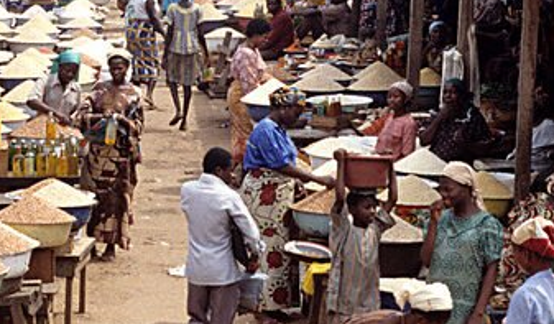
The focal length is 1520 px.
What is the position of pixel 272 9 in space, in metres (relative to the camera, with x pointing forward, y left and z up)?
(19.07, 0.06, 1.91)

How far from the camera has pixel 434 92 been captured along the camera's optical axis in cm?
1409

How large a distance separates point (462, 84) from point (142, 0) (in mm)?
6874

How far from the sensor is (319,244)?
987 cm

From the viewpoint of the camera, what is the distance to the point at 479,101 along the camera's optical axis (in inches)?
516

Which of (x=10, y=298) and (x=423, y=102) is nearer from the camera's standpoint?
(x=10, y=298)

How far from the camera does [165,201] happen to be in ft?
48.2

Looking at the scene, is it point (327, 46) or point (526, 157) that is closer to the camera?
point (526, 157)

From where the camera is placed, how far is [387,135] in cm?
1098

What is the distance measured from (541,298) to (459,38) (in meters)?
7.16

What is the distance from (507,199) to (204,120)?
31.6 ft

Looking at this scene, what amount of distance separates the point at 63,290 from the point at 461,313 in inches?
177

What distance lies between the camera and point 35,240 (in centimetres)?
886

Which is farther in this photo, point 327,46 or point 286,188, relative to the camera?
point 327,46

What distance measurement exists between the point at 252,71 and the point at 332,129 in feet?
2.91

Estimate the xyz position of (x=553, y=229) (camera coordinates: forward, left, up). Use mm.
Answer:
(6062, -1098, -268)

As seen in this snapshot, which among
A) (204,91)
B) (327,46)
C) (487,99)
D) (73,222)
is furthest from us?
(204,91)

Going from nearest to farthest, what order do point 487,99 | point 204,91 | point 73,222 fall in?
1. point 73,222
2. point 487,99
3. point 204,91

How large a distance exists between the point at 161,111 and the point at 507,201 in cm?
1044

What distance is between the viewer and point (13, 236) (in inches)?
338

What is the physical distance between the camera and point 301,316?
1049cm

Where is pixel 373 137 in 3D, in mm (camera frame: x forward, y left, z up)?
(12313, -784, 199)

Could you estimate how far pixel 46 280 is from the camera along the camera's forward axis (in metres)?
9.27
